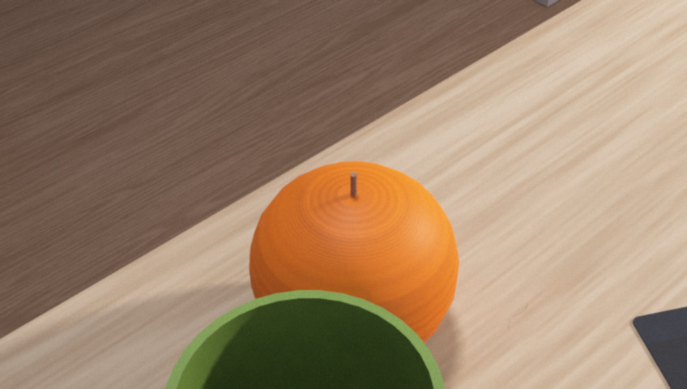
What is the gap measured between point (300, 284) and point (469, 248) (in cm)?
11.7

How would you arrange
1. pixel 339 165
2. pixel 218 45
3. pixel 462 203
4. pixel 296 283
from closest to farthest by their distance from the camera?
pixel 296 283, pixel 339 165, pixel 462 203, pixel 218 45

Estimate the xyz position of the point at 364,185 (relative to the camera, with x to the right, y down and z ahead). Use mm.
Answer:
(8, -3, 329)

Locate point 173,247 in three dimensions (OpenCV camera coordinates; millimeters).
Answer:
(-77, 24, 410)

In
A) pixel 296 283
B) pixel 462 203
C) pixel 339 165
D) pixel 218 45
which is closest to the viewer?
pixel 296 283

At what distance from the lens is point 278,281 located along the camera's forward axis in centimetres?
32.2

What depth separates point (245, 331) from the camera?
10.39 inches

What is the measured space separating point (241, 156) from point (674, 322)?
128.7 centimetres

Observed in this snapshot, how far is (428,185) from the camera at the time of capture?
0.437m

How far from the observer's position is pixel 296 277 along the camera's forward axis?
0.317m

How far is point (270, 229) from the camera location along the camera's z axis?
1.083 feet

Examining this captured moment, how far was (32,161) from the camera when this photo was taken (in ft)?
5.281

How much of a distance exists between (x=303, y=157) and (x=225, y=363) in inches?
53.15

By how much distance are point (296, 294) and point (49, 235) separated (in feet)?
4.280

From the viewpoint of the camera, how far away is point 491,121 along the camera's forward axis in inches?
18.60

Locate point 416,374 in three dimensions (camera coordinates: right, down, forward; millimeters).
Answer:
(21, 51, 255)

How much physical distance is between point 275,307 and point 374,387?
45 mm

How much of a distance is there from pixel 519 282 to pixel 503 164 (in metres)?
0.077

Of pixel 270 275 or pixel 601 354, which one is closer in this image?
pixel 270 275

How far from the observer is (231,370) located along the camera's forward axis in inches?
10.66

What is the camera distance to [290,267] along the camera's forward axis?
31.8cm

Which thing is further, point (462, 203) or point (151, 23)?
point (151, 23)

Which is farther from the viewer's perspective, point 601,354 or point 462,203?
point 462,203
